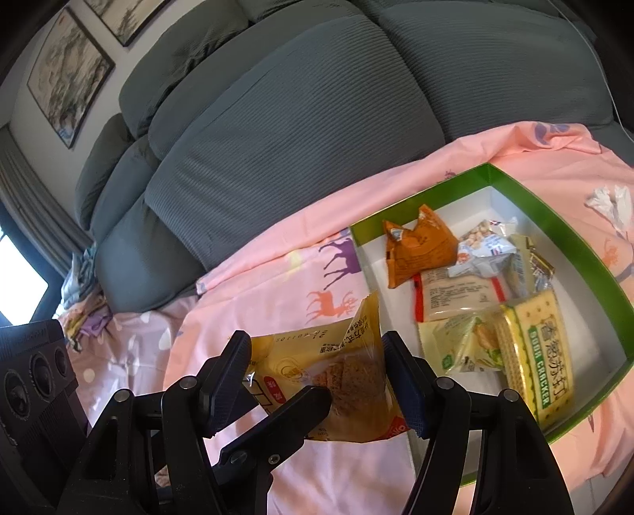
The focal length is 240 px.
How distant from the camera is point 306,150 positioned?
1.270ft

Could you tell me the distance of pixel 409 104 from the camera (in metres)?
0.336

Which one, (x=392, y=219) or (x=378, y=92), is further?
(x=378, y=92)

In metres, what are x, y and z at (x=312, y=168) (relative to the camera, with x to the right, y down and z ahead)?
(-0.005, -0.180, 0.403)

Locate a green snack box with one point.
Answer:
[587, 254]

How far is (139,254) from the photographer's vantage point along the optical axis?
1.922ft

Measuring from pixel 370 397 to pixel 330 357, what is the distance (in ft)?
0.095

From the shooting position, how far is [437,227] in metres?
0.235

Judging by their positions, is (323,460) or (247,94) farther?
(247,94)

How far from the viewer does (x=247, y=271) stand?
0.500 metres

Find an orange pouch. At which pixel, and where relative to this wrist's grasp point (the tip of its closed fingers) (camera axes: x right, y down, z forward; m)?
(420, 246), offset (0.103, -0.061, 0.095)

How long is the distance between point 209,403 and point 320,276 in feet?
0.989

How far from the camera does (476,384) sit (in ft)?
0.519

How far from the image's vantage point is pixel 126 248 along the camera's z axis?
605mm

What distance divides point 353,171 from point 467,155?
201mm

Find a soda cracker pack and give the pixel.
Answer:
(543, 349)

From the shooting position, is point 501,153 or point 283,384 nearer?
point 283,384

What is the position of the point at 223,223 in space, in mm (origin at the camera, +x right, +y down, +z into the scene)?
(-197, -102, 493)

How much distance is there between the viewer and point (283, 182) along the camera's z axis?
42.2 centimetres

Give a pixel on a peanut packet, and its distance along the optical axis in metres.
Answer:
(487, 246), 0.178 metres

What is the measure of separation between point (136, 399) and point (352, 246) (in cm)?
32.5
